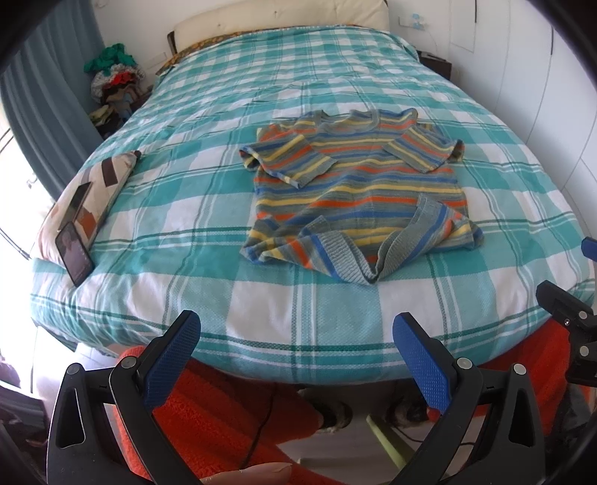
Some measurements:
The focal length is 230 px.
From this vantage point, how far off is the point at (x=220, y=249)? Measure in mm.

321 mm.

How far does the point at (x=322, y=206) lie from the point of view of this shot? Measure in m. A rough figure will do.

0.33 m.

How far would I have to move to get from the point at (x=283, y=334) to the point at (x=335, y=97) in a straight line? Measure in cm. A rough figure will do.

63 cm.

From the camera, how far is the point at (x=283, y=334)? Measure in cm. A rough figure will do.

24 cm.

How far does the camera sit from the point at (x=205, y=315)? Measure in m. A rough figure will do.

0.26 m.

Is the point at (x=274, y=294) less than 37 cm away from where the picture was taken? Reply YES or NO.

YES.

